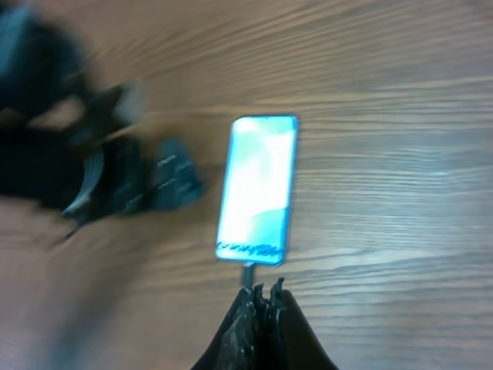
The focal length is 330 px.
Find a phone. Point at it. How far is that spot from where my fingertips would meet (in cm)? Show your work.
Where the fingertips would meet: pixel (272, 306), depth ≈ 9.5 cm
Phone: pixel (254, 217), depth ≈ 35.0 cm
Forward = object depth − fingertip depth = 35.0 − 9.5 = 25.5 cm
Right of the fingertips ≈ -2.0 cm
Down from the fingertips ≈ 0.1 cm
Straight-line distance = √(forward² + right² + down²) = √(25.5² + (-2.0)² + 0.1²) = 25.6 cm
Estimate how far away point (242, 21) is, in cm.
42.0
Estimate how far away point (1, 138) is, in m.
0.20
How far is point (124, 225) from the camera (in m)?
0.41
